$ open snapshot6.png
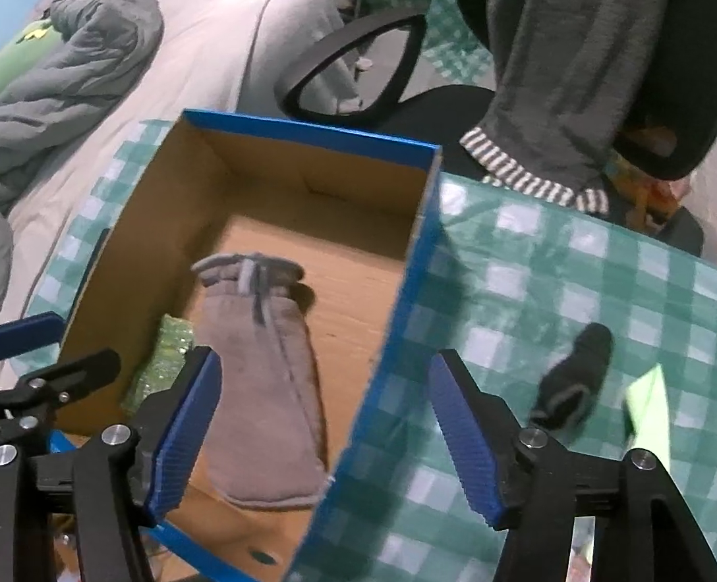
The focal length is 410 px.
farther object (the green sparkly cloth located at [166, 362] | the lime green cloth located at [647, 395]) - The green sparkly cloth.
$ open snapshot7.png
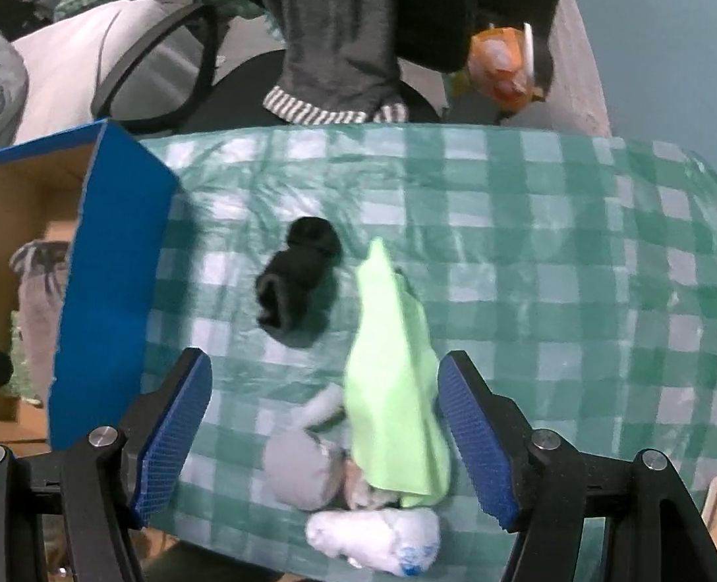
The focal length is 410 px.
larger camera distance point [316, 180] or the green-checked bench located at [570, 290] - Point [316, 180].
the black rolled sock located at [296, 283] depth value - 11.4 inches.
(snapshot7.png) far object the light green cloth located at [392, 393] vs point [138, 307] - Point [138, 307].
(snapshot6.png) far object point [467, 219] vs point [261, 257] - Point [467, 219].
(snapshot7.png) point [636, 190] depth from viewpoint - 11.5 inches.
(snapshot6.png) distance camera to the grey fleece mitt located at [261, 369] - 11.8 inches.
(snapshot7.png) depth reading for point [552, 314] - 11.4 inches.
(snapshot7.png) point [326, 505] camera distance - 10.7 inches.
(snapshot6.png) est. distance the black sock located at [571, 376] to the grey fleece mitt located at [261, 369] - 9.0 inches.
